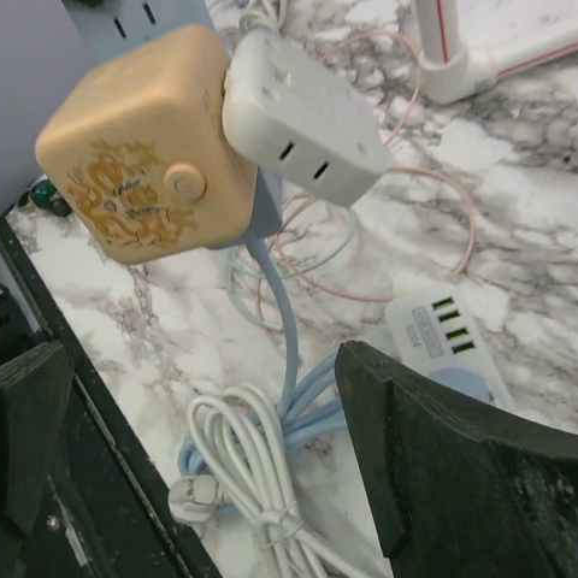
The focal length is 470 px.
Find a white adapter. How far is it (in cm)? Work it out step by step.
Position in the image: (295, 117)
Endpoints: (227, 75), (385, 170)
Size in pixels = √((385 - 227)² + (170 - 75)²) = 184 px
Real size ≈ 5.7 cm
Distance from the camera = focal length × real size / size in pixels = 470 × 5.7 / 184 = 14.6 cm
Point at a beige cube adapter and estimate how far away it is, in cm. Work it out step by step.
Position in the image: (135, 151)
Endpoints: (46, 174), (222, 129)
Size in pixels = √((222 - 46)² + (174 - 129)²) = 182 px
Real size ≈ 5.8 cm
Distance from the camera = focal length × real size / size in pixels = 470 × 5.8 / 182 = 15.0 cm
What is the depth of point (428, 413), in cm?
8.6
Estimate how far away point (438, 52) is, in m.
0.343
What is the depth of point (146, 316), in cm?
45.9
